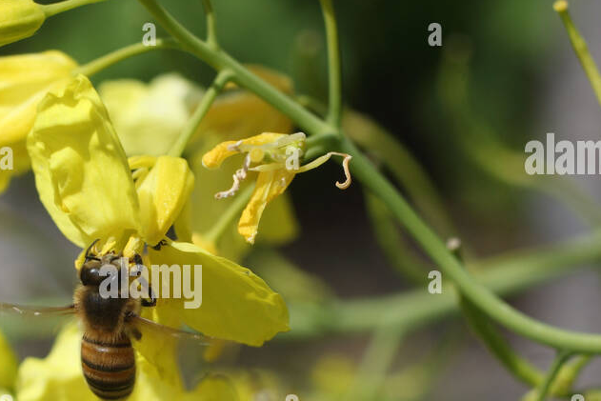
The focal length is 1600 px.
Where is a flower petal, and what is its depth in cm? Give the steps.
Pixel: (83, 168)
Opposite edges: (58, 86), (108, 250)
Span in the image = sqrt((108 - 58)**2 + (250 - 86)**2) = 171 px
Physical span ~ 1.3 cm
Distance = focal length * physical span / span in the image = 1600 * 1.3 / 171 = 12.2 cm
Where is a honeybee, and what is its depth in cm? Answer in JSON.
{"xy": [110, 322], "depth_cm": 13.6}
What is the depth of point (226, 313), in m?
0.119
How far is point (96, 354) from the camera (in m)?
0.134
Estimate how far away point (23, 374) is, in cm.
14.4
